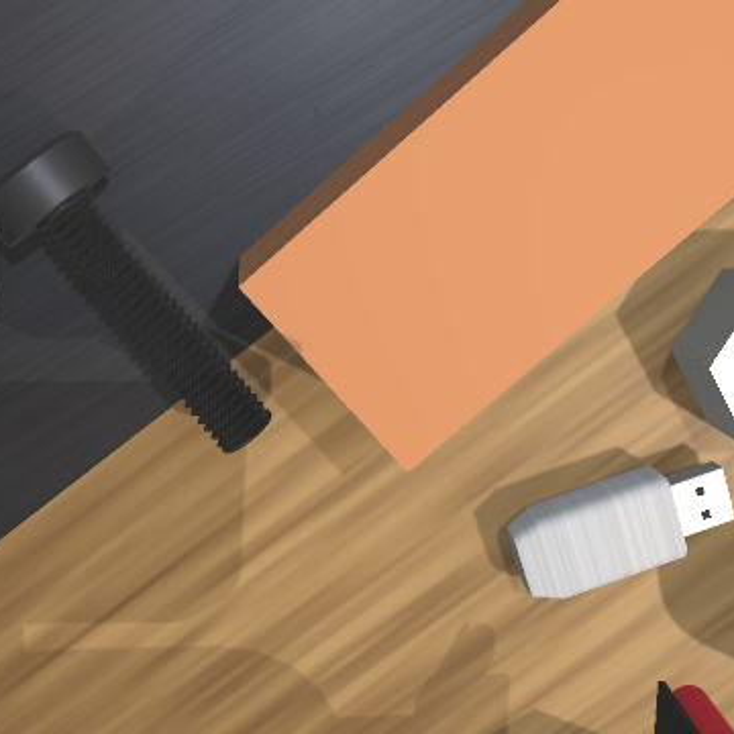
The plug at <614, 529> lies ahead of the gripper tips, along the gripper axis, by 2.4 inches.
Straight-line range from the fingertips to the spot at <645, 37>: 4.3 inches.
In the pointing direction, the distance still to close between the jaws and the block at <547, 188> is 1.2 inches.
